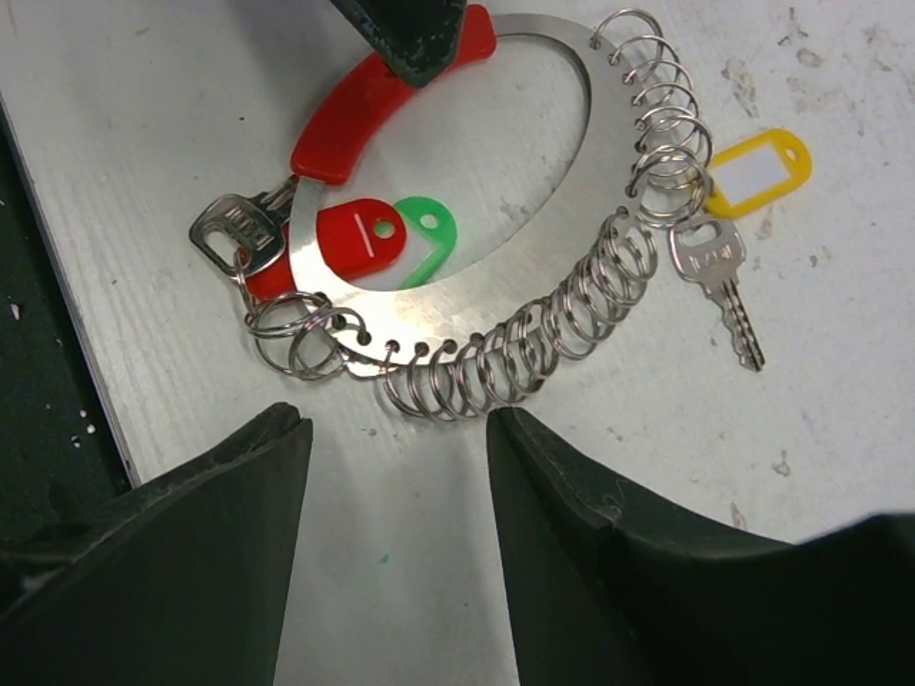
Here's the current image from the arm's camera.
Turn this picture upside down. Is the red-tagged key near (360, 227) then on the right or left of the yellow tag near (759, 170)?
right
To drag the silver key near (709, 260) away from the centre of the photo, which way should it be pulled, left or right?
right
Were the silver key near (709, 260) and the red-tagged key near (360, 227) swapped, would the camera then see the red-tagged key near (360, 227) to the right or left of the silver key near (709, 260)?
right
